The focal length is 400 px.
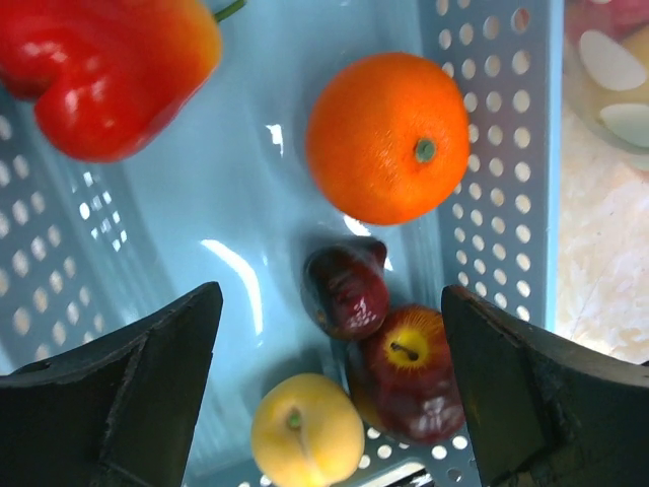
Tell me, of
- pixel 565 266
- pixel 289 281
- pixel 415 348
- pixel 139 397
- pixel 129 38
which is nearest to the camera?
pixel 139 397

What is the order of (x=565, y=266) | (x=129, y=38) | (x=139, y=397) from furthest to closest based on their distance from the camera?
(x=565, y=266)
(x=129, y=38)
(x=139, y=397)

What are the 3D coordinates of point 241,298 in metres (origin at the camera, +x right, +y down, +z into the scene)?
(-0.049, 0.031, 0.223)

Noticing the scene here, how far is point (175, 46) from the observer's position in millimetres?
143

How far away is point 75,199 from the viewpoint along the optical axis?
0.18 metres

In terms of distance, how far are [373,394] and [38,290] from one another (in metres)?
0.16

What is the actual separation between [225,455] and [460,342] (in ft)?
0.64

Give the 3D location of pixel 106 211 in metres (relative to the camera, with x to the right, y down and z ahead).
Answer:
(-0.107, -0.016, 0.188)

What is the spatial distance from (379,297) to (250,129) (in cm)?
10.6

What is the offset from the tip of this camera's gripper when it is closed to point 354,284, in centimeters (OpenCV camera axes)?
(1.1, 0.1, 4.4)

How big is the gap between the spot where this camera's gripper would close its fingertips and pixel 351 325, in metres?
0.05

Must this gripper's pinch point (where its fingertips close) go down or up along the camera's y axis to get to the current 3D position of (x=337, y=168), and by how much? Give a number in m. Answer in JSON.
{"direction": "up", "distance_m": 0.051}

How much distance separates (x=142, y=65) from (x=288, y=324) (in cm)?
15.5

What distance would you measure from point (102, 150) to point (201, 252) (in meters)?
0.08

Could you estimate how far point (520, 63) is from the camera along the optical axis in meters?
0.15

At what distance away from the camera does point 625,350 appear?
0.36m

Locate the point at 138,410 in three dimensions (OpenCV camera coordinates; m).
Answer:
(-0.043, 0.037, 0.087)

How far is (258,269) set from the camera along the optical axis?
22.1 centimetres

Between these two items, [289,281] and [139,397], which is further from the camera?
[289,281]

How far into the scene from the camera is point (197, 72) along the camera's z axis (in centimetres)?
15.4

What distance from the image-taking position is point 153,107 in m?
0.14

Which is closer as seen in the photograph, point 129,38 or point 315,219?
point 129,38

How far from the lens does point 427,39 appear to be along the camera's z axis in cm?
20.1

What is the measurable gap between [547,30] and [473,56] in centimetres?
3.9

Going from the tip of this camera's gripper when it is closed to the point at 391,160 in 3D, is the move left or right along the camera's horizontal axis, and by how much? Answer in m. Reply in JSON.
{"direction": "right", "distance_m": 0.024}

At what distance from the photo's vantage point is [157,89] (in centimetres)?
14.1

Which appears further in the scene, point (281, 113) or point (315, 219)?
point (315, 219)
